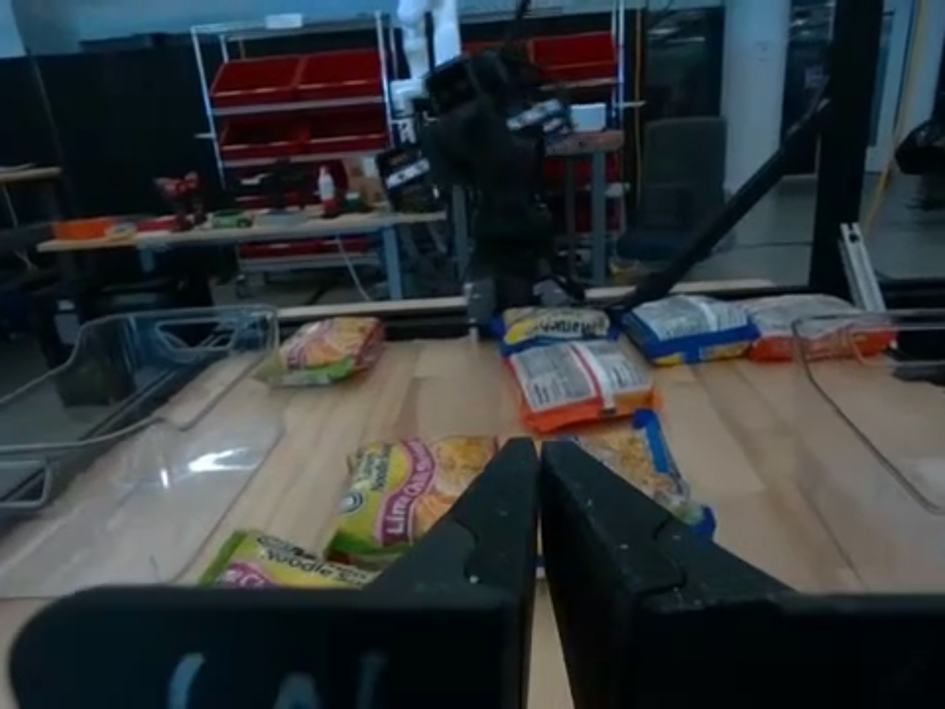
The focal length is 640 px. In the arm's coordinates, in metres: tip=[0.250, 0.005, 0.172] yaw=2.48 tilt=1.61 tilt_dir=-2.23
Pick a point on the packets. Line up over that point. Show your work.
Packets: pixel (581, 381)
Spot straight below the gripper: below the image
Offset right in the image: about 0.059 m
Offset up in the image: about 0.408 m
Image right, in the arm's axes = (cos(yaw), sin(yaw)) = (cos(2.48), sin(2.48)) = (-0.789, 0.614)
Image up, in the arm's axes = (-sin(yaw), cos(yaw)) = (-0.614, -0.789)
Move = offset right * image right + offset up * image up = 0.059 * (-0.789, 0.614) + 0.408 * (-0.614, -0.789) = (-0.297, -0.286) m
New position = tip + move = (0.250, 0.005) + (-0.297, -0.286) = (-0.047, -0.281) m
Distance to move = sqrt((-0.297)^2 + (-0.286)^2) = 0.412 m
Lined up before the move (within 0.02 m)? 0.412 >= 0.02, so no
